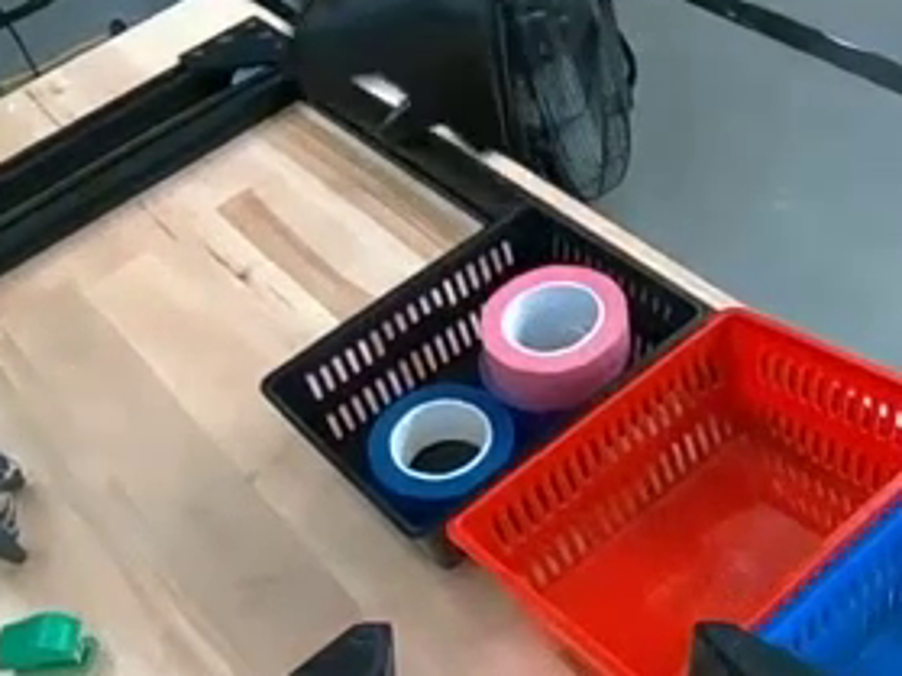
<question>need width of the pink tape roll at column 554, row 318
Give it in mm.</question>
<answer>Around 60 millimetres, I'd say.</answer>
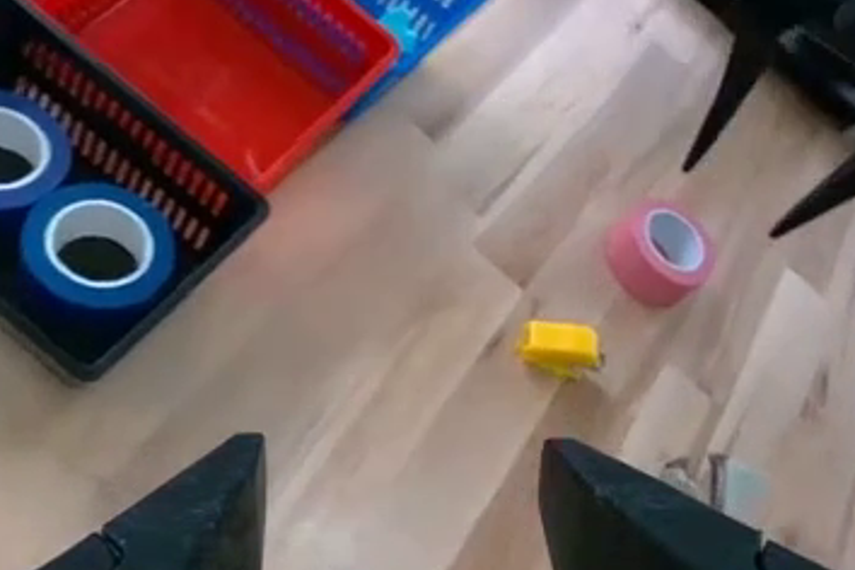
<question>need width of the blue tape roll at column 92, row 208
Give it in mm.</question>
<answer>Around 62 millimetres, I'd say.</answer>
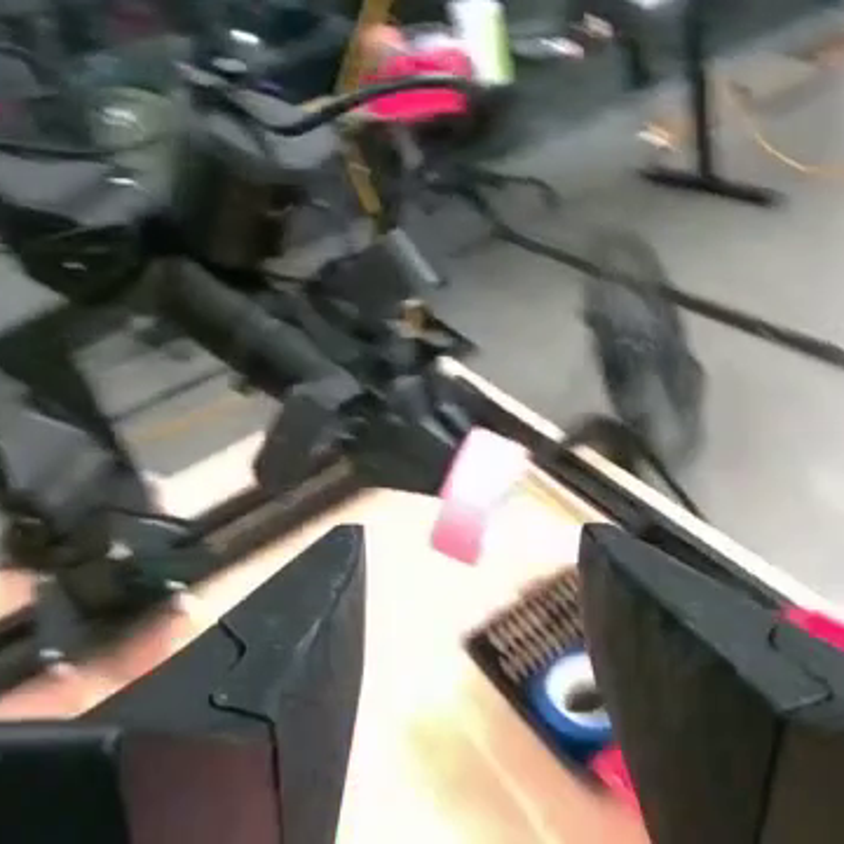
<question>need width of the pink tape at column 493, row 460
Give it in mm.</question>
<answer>Around 30 millimetres, I'd say.</answer>
